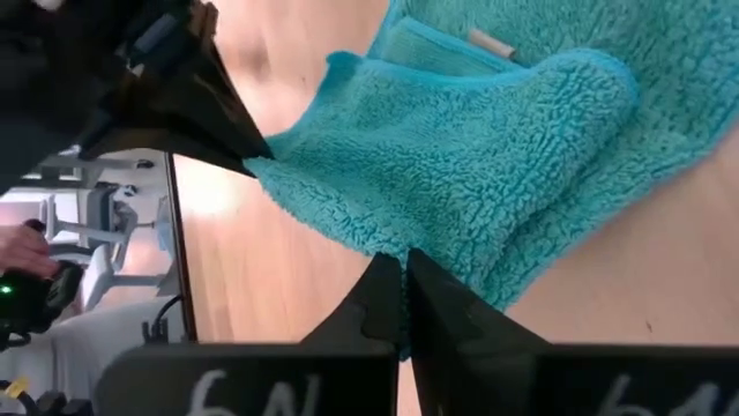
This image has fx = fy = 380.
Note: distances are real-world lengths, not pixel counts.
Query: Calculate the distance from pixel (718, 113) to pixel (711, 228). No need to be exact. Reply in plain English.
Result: Roughly 3cm.
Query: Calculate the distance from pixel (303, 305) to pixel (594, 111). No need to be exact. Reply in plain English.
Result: Roughly 21cm.
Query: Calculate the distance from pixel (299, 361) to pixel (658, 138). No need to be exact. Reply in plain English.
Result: Roughly 13cm.
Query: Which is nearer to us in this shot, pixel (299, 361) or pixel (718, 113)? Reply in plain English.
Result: It's pixel (299, 361).
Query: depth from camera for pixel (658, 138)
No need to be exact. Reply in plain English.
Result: It's 12cm away.
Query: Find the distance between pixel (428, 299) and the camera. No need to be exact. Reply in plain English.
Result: I'd say 8cm.
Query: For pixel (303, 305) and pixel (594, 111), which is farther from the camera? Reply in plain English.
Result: It would be pixel (303, 305).
